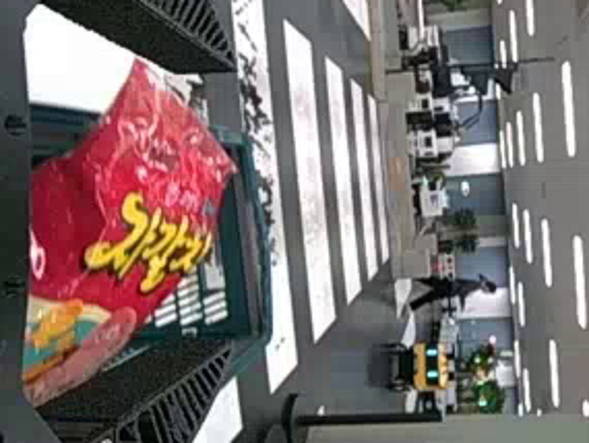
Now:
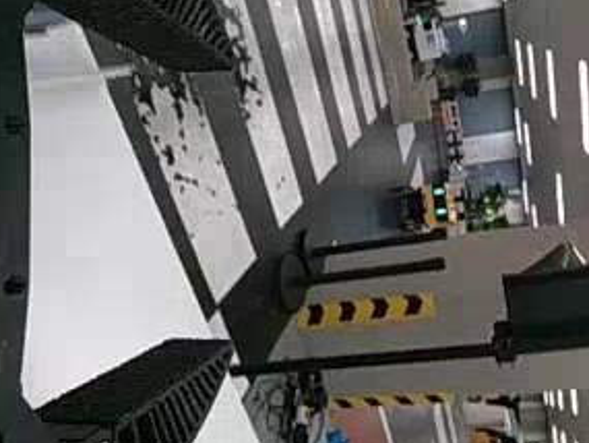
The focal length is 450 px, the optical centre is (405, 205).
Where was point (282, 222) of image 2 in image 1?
[274, 386]
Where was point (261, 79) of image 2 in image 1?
[279, 241]
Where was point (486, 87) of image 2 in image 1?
[484, 244]
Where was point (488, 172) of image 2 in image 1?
[480, 328]
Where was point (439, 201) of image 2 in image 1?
[430, 363]
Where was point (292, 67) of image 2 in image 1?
[308, 227]
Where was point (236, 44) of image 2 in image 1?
[263, 208]
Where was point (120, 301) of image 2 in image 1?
out of view
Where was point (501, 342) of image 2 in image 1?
out of view
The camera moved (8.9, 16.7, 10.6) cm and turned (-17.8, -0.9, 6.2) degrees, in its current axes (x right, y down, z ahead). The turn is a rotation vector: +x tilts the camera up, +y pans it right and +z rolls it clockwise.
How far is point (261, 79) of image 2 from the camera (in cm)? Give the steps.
Match in image 1: (279, 241)
Lens distortion: small
Without the rotation = (279, 241) rotated by (17.8, 0.9, -6.2) degrees = (281, 113)
Disparity in y = 113 − 79 = 34 px
Pixels from centre = 113 − 205 = -92 px
Depth = (focal length × move down − pixels from centre × move ahead) ÷ disparity = (450 × 16.7 − (-92) × 10.6) ÷ 34 = (7515 − (-975.2)) ÷ 34 = 8490.2 ÷ 34 = 249.7 cm
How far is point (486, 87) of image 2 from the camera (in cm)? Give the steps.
Match in image 1: (484, 244)
Lens distortion: small
Without the rotation = (484, 244) rotated by (17.8, 0.9, -6.2) degrees = (490, 93)
Disparity in y = 93 − 87 = 6 px, too small to triangulate
Depth by eye ≈ 1408.9 cm
